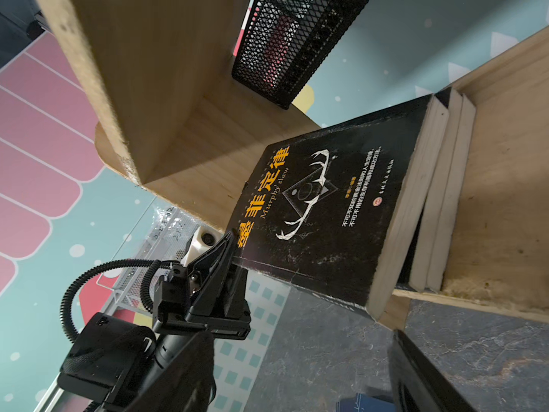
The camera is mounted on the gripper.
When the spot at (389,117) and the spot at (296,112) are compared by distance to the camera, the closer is the spot at (389,117).
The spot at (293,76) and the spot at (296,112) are 0.068 meters apart.
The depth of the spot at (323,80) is 0.506 meters.
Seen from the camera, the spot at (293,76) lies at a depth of 0.305 meters.
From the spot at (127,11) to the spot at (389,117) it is 0.161 meters.
